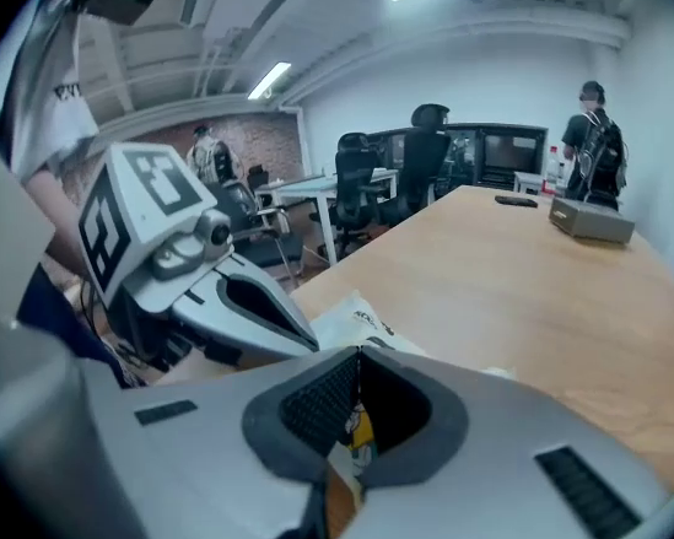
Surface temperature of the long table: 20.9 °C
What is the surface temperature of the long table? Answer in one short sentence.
The long table's surface temperature is 20.9 °C.

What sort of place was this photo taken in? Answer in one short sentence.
It was taken in an office-like room with desks and chairs.

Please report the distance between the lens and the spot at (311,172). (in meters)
I'd say 4.22 m.

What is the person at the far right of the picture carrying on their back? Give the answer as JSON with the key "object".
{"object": "backpack"}

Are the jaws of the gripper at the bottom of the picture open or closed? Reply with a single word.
Closed

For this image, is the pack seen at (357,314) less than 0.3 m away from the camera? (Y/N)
Y

